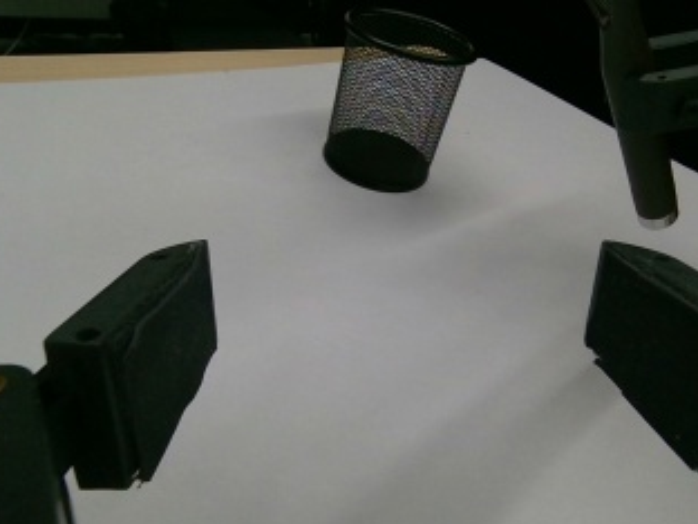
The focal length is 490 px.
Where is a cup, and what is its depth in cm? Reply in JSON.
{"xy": [408, 57], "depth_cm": 28.5}
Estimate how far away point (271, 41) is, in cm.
114.7
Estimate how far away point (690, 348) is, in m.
0.075
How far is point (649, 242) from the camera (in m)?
0.389
